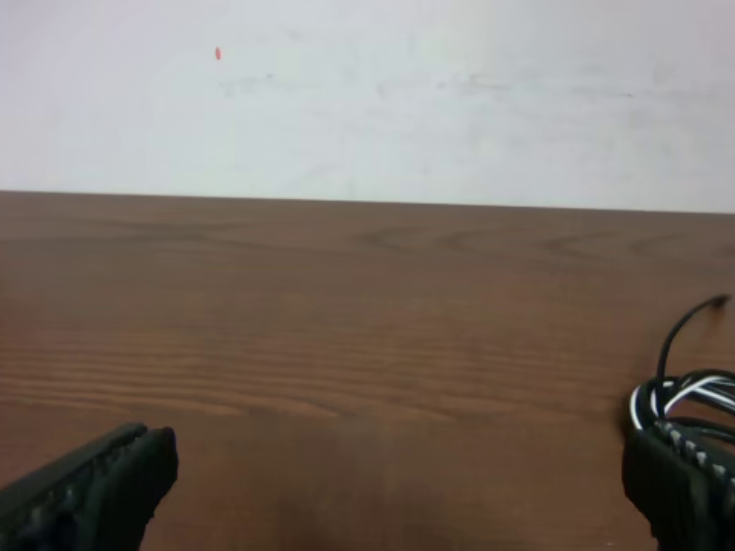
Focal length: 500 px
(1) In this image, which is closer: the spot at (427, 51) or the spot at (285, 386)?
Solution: the spot at (285, 386)
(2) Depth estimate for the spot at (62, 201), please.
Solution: ~617 mm
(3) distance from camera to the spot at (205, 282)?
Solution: ~462 mm
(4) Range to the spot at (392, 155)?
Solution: ~587 mm
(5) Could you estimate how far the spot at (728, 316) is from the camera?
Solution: ~412 mm
